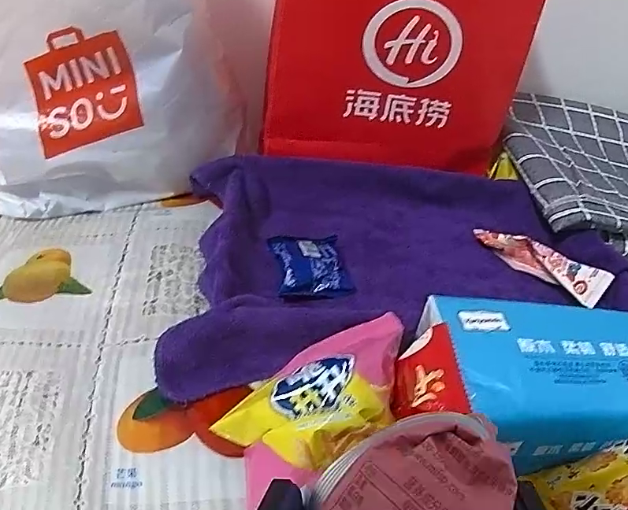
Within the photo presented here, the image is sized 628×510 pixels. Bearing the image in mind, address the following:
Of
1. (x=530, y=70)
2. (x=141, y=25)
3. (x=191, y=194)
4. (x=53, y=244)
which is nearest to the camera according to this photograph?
(x=141, y=25)

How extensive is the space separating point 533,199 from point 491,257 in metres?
0.099

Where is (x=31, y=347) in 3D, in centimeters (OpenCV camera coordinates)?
(-18.5, 4.7, 27.2)

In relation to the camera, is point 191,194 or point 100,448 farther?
point 191,194

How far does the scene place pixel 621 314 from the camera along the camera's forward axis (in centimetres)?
26.9

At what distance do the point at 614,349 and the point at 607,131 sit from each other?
0.430m

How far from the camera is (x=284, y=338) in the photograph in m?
0.264

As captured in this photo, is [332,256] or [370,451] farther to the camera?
[332,256]

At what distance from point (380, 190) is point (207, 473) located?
0.301m

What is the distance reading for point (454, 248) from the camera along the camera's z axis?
15.77 inches

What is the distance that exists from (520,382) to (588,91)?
0.527m

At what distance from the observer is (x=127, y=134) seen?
365 millimetres

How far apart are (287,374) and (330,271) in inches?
4.95

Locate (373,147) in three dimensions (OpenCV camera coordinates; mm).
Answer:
(52, -101, 444)

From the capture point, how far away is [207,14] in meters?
0.364

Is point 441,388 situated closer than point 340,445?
No

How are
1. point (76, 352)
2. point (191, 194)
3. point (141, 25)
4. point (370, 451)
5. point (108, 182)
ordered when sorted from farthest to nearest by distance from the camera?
point (191, 194) → point (108, 182) → point (141, 25) → point (76, 352) → point (370, 451)

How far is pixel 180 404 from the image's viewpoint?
250 mm

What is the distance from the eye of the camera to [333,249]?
0.356m

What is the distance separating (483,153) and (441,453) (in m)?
0.423

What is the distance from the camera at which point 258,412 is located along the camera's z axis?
0.204 meters

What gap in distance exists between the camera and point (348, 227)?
0.406 meters

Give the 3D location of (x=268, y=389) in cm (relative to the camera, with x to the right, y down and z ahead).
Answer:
(-2.1, 6.0, 21.3)
